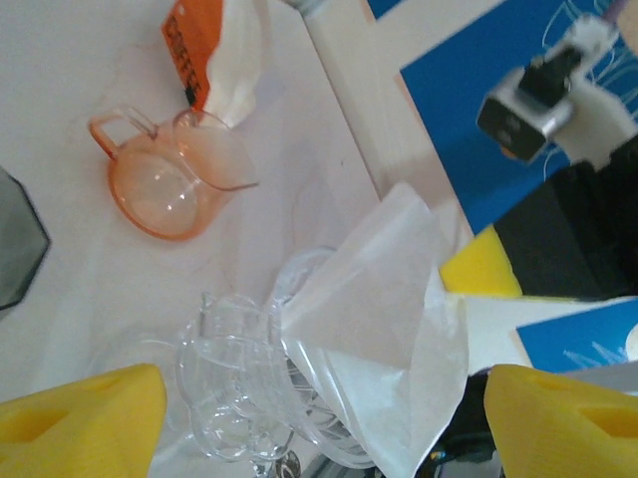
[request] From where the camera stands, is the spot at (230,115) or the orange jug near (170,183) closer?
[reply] orange jug near (170,183)
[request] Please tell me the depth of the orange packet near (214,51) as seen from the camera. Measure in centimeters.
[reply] 39.7
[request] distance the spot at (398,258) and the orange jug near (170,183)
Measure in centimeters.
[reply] 27.2
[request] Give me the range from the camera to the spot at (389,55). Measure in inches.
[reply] 30.9
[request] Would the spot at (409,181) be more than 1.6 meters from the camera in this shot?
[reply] no
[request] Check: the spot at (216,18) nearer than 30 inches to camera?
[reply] yes
